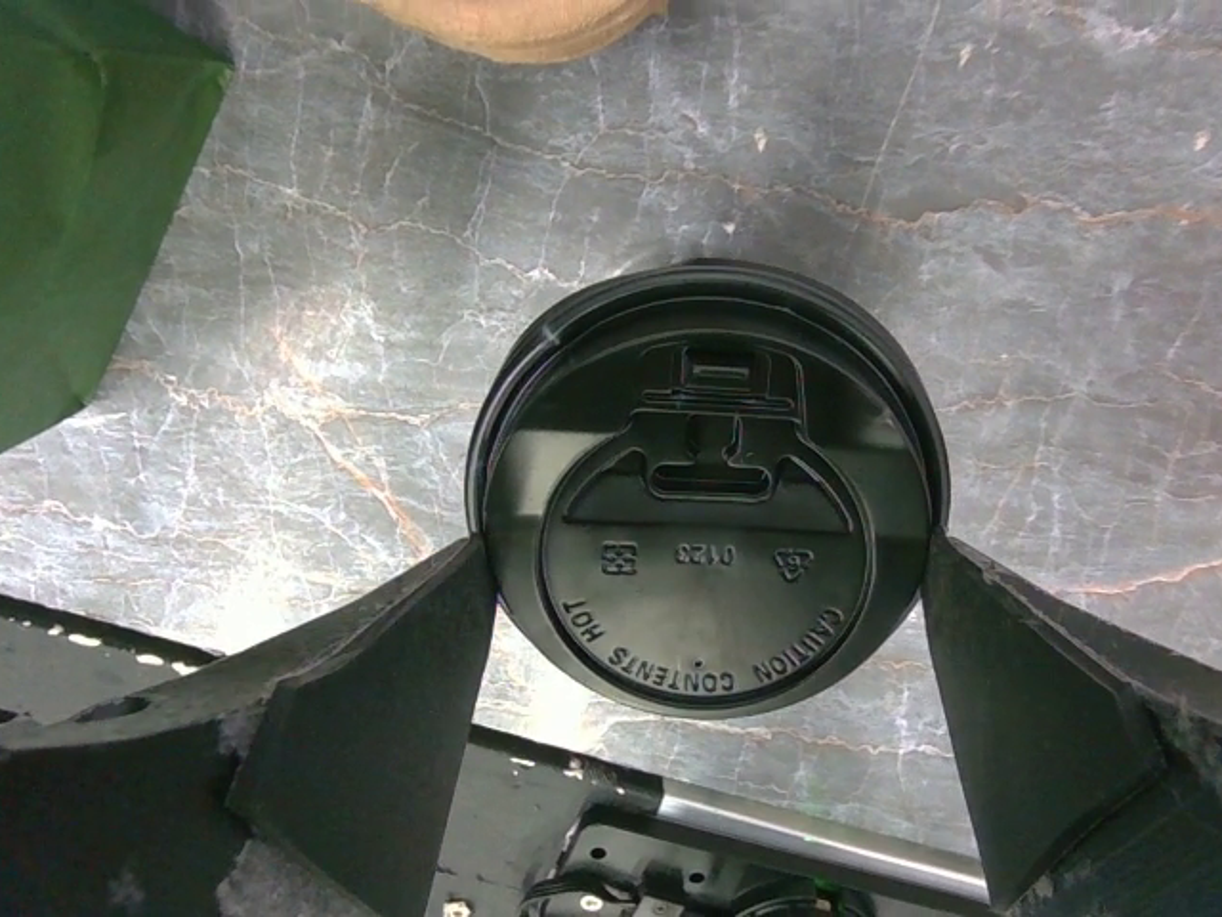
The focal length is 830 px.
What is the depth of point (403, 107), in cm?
21.6
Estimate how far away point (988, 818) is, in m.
0.114
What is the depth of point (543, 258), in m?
0.233
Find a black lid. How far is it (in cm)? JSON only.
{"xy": [705, 463], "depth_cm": 13.7}
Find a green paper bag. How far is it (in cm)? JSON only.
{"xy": [63, 86], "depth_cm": 15.3}
